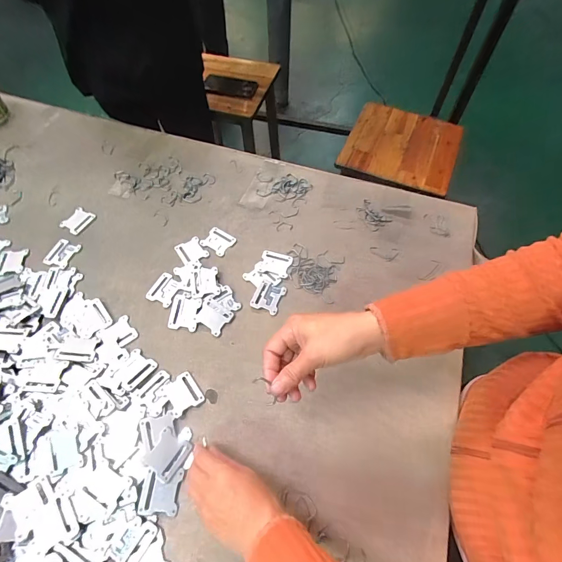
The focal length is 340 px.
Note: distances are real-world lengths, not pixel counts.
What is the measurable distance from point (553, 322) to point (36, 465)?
58.8 cm

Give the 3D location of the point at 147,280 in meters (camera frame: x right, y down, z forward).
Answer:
(-0.220, 0.000, 0.563)

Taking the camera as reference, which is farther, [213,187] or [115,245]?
[213,187]

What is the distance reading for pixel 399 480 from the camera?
0.422m

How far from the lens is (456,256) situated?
0.581 m

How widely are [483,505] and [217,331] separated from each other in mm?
372

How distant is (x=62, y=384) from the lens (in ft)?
1.501

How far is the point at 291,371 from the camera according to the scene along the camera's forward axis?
331mm

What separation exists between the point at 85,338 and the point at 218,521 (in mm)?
325

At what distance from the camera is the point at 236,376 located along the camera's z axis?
0.482 meters

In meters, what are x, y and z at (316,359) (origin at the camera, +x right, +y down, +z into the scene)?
(0.033, 0.074, 0.320)

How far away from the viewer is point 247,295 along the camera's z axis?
545 millimetres

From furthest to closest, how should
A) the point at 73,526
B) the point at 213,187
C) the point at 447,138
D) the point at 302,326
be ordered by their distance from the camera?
1. the point at 447,138
2. the point at 213,187
3. the point at 73,526
4. the point at 302,326

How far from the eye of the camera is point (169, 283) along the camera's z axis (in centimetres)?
55.6

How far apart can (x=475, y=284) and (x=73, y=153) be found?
30.12 inches

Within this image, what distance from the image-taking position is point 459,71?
1.563 meters

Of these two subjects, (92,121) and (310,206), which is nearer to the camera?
(310,206)

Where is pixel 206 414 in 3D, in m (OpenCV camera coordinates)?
(-0.100, 0.178, 0.459)

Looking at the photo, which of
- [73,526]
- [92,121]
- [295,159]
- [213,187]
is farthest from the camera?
[295,159]

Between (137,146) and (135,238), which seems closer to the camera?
(135,238)

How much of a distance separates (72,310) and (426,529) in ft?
1.845

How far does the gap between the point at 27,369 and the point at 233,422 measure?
0.292m

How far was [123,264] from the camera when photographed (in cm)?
58.1
